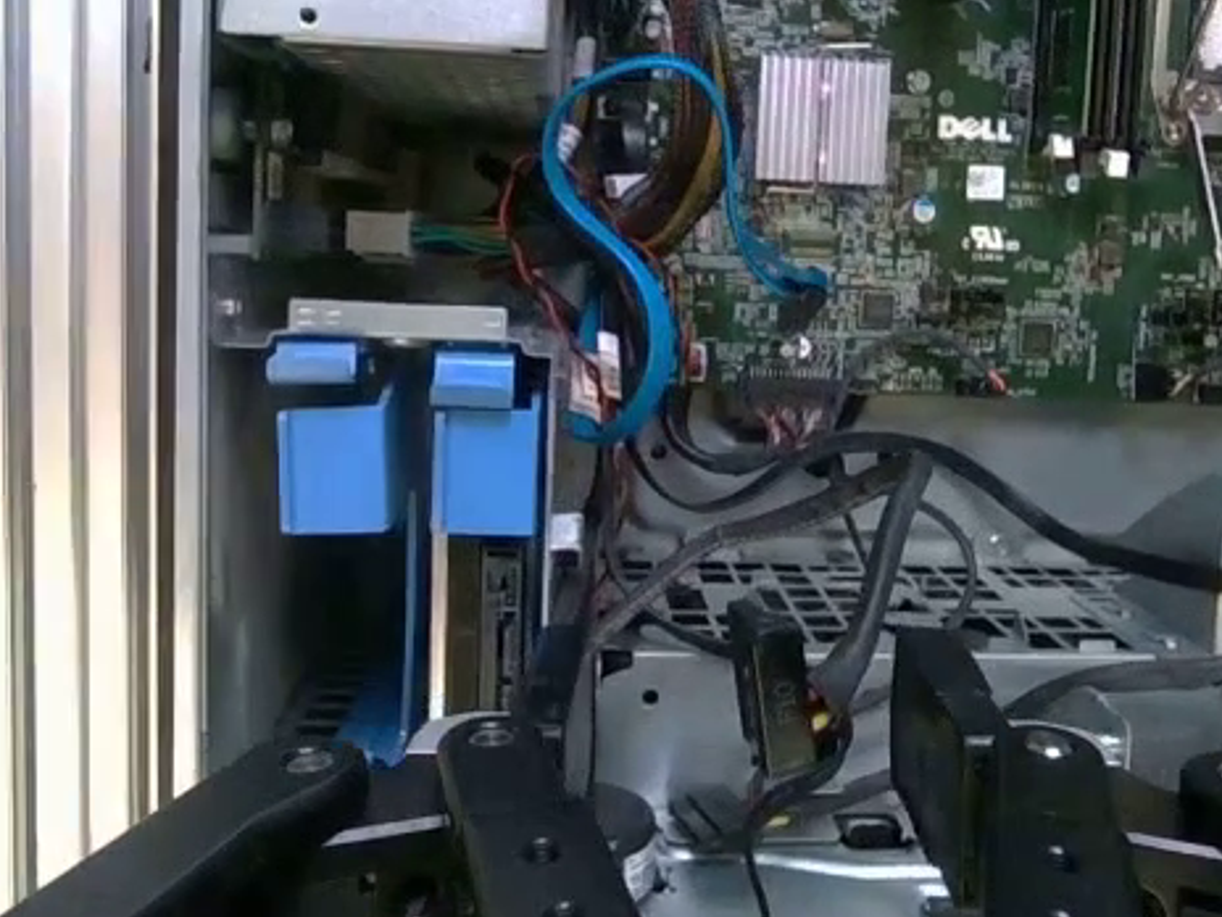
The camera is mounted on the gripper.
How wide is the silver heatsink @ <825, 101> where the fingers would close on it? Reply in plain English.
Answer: Side to side, the width of the silver heatsink @ <825, 101> is about 4.4 cm.
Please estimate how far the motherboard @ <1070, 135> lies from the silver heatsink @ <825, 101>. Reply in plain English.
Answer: The segment joining the motherboard @ <1070, 135> and the silver heatsink @ <825, 101> has a length of 7.9 cm.
